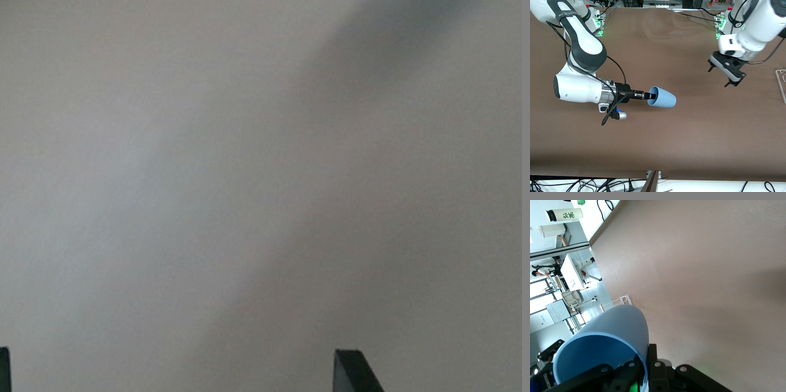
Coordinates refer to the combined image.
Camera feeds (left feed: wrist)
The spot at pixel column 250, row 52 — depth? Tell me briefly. The depth is 52.5 cm.
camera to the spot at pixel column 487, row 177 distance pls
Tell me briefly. 54.7 cm from the camera.
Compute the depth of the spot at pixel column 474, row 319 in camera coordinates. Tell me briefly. Looks like 53.9 cm.
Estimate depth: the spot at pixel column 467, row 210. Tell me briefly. 54.3 cm or so.
